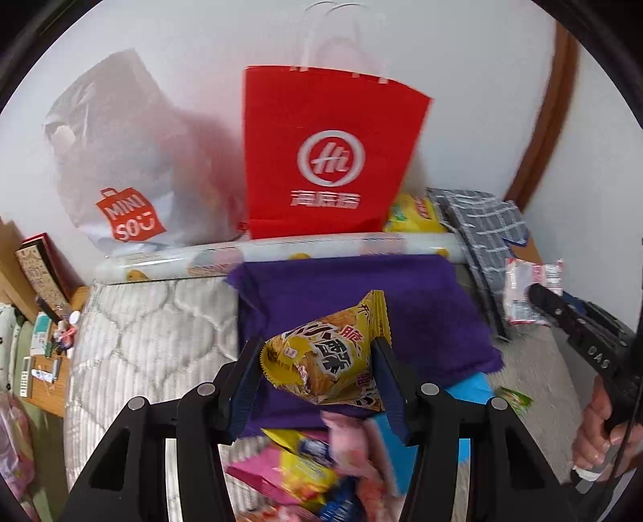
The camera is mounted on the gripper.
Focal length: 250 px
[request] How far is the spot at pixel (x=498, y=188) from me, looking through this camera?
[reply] approximately 51.9 cm
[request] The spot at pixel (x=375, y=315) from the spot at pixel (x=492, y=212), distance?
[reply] approximately 52.5 cm
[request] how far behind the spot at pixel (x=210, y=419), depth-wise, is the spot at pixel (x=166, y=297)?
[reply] approximately 24.9 cm
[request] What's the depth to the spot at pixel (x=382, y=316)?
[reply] approximately 13.0 cm
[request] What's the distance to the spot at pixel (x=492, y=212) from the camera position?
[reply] approximately 45.1 cm
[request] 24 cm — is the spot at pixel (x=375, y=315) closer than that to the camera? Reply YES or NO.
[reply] YES
